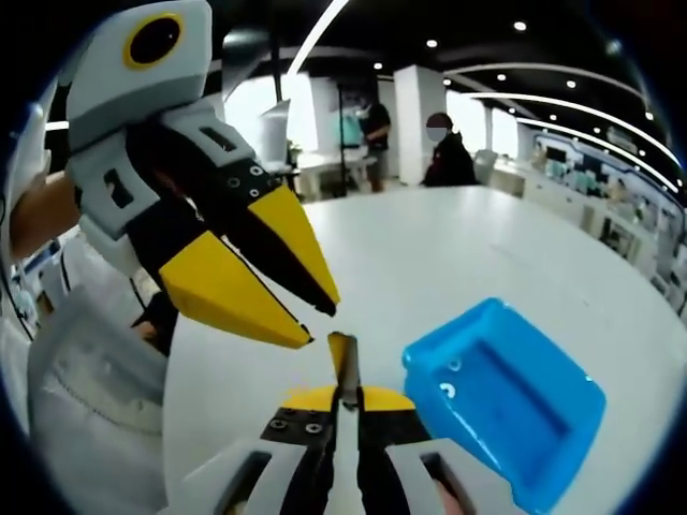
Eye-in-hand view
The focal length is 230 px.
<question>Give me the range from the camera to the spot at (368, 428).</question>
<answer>6.7 cm.</answer>
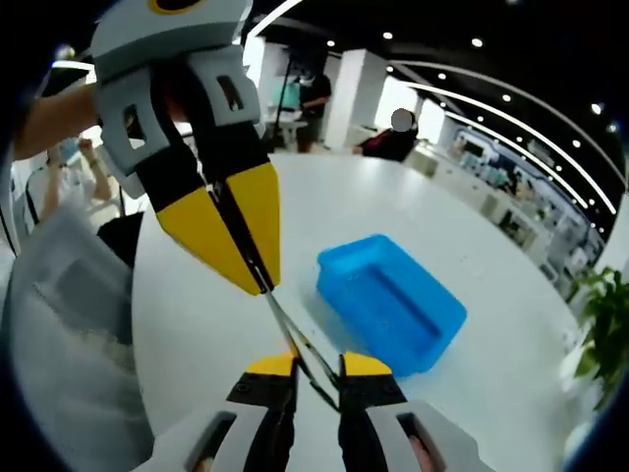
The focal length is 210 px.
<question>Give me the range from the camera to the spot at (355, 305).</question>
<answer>21.2 cm.</answer>
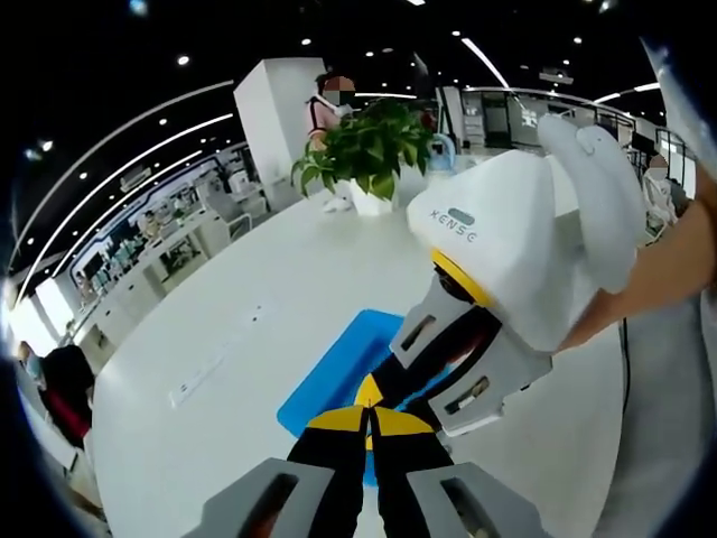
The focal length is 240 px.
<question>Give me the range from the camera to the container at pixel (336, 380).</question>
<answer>26.7 cm.</answer>
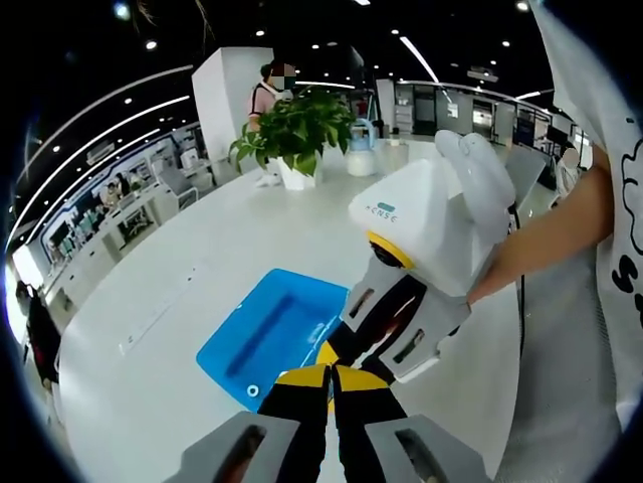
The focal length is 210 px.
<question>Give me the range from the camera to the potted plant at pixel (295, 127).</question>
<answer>47.1 cm.</answer>
